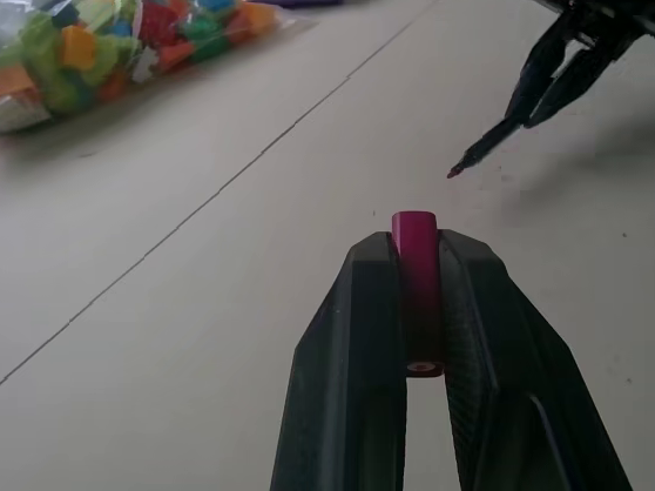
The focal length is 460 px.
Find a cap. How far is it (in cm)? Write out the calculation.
Location: (413, 259)
Edges: (411, 211), (430, 375)
Apparent span = sqrt((430 - 411)**2 + (375 - 211)**2) = 165 px
True span ~ 3.1 cm
Distance = focal length * true span / apparent span = 460 * 3.1 / 165 = 8.6 cm
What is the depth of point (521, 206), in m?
0.25
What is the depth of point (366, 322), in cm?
6.6
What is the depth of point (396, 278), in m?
0.07
